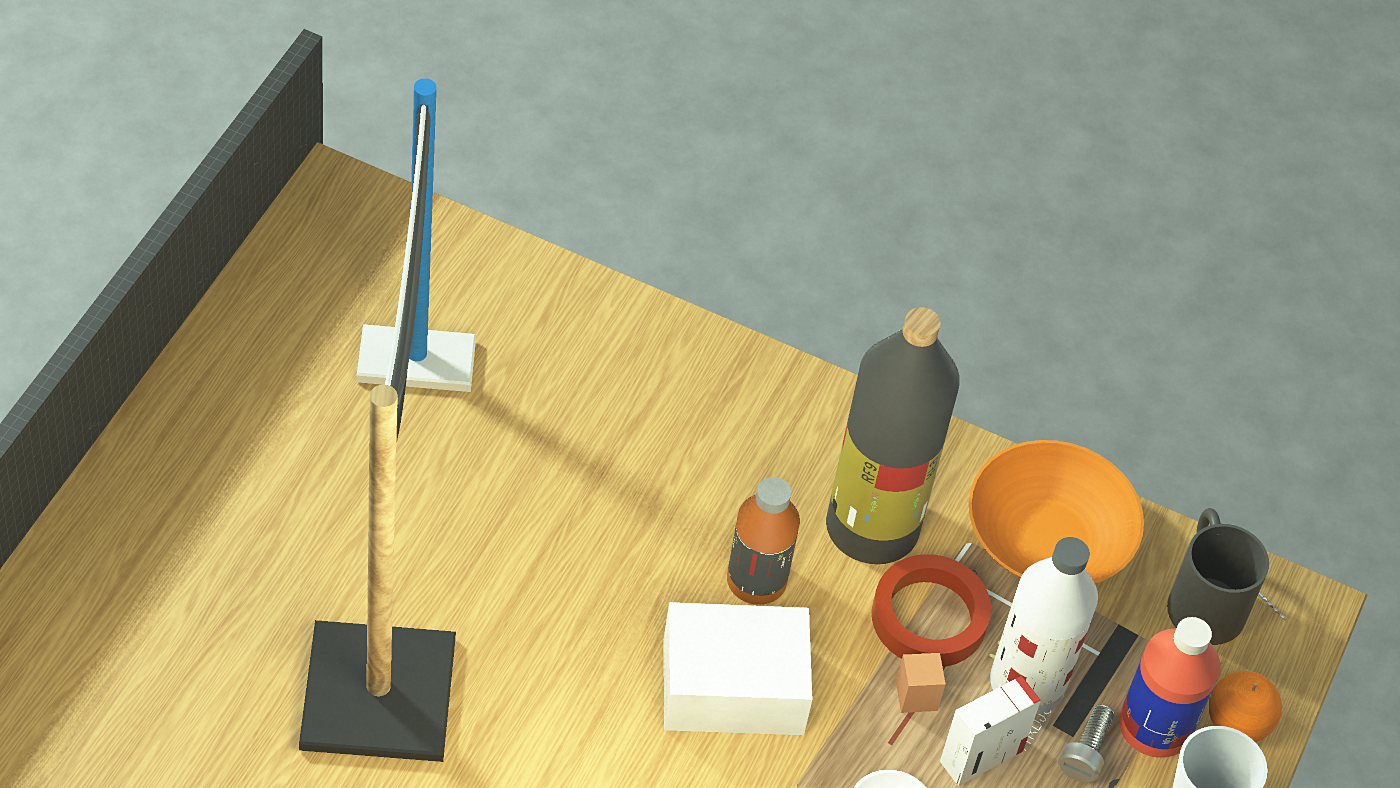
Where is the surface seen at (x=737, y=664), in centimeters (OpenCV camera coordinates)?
(3.3, 23.5, 274.1)

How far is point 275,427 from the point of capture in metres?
2.921

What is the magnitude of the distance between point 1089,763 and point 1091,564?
22.8cm

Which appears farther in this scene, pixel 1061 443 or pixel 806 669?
pixel 1061 443

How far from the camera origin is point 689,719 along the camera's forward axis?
9.035ft

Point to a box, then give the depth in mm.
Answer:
[990, 730], 2701 mm

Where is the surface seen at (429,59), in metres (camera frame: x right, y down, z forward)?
(-0.366, -0.453, 4.272)

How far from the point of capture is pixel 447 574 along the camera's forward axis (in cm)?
284.4

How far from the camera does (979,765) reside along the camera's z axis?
9.025ft

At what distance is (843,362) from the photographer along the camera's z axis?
4034 millimetres

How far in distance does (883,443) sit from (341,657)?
511 mm

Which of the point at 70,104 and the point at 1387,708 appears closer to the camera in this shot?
the point at 1387,708

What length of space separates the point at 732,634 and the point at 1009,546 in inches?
12.06

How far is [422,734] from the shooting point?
2.728 m

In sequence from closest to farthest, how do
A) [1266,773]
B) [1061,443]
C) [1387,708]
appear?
[1266,773] < [1061,443] < [1387,708]

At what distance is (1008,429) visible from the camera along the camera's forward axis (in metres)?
3.995

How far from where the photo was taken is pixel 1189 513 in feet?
12.940

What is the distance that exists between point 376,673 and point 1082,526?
68.0 centimetres
